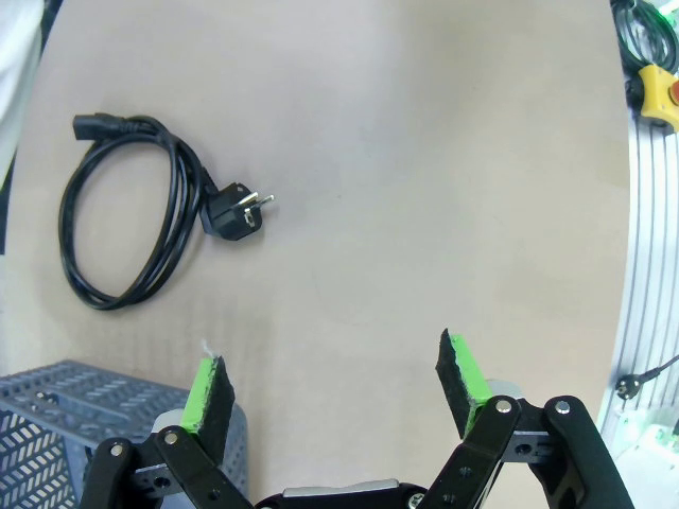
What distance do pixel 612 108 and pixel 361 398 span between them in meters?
0.334

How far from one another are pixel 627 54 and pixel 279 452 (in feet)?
2.098

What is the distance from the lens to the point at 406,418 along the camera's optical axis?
0.921 ft

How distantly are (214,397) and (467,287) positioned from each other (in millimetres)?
212

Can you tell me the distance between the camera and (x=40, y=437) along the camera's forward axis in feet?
0.839

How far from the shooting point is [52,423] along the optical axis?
0.175 meters

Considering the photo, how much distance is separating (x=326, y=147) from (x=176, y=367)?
0.211m

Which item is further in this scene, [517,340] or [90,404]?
[517,340]

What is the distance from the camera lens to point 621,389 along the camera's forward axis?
392 millimetres

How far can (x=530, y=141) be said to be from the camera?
0.271m

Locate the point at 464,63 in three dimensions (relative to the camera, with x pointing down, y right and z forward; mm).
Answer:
(-159, 100, 271)

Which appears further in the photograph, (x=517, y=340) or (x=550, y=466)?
(x=517, y=340)

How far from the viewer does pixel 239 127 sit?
280 mm

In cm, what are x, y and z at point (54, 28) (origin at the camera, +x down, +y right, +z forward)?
(-26.0, -31.9, 28.4)

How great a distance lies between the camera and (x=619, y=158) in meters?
0.268

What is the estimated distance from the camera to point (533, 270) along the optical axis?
0.274 meters

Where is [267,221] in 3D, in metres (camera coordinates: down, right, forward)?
(-0.029, -0.054, 0.281)

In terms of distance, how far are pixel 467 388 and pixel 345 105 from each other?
0.763ft

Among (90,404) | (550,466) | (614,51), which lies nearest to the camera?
(550,466)

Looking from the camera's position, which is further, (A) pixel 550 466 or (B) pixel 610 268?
(B) pixel 610 268

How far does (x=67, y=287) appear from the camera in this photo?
0.290 metres

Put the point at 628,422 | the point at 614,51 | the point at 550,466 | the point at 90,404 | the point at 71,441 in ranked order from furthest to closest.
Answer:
the point at 628,422
the point at 71,441
the point at 614,51
the point at 90,404
the point at 550,466

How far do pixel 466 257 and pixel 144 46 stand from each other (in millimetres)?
333
